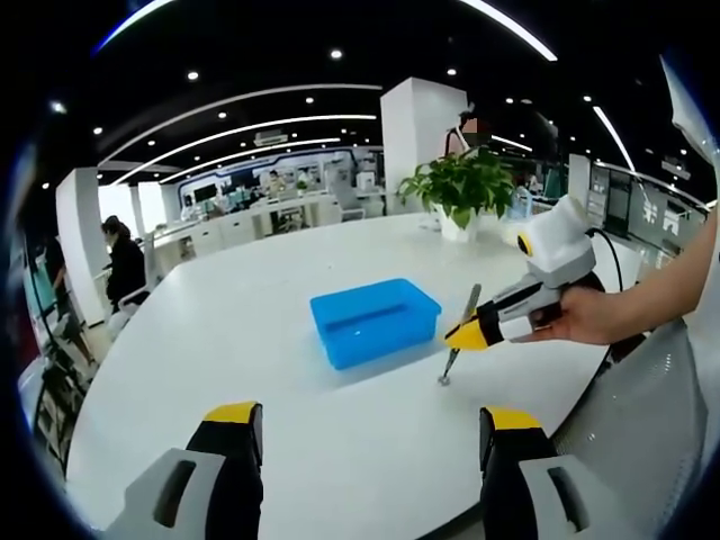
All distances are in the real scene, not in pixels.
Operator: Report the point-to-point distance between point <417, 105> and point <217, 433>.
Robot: 142.1 inches
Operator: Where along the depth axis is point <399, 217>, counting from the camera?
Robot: 46.6 inches
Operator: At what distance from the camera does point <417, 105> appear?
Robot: 96.7 inches
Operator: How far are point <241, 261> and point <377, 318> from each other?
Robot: 24.7 inches
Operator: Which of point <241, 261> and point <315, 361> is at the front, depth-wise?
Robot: point <315, 361>
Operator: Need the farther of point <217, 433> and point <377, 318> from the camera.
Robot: point <377, 318>
